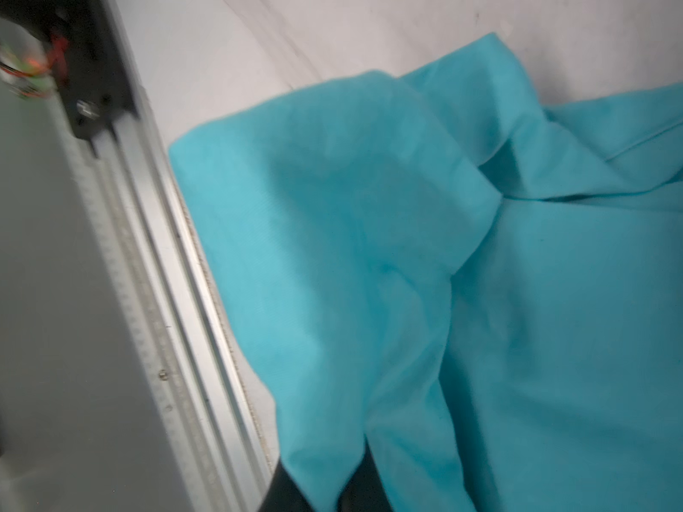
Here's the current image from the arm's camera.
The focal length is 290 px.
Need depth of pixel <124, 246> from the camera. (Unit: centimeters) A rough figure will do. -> 25
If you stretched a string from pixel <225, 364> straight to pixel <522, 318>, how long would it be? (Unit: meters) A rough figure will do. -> 0.21
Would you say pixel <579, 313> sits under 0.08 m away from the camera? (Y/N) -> N
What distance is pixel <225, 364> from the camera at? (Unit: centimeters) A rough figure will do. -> 23
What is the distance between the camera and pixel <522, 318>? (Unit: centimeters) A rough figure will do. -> 14
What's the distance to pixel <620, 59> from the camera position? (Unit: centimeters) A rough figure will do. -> 13
